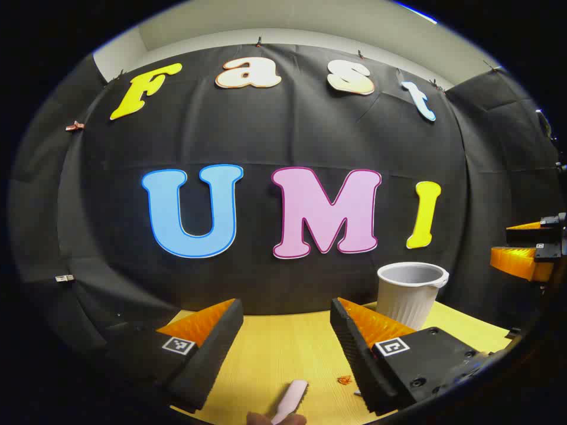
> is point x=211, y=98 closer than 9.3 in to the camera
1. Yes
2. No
2
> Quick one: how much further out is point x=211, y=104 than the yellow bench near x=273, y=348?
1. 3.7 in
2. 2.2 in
1
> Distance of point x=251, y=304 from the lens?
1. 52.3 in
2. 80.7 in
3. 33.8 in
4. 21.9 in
4
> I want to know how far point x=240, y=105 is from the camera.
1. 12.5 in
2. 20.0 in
2
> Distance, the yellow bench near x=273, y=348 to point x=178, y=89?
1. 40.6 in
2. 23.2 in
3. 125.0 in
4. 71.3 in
1
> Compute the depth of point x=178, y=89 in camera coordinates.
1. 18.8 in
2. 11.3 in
1
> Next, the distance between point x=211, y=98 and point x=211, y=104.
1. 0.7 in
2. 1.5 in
2
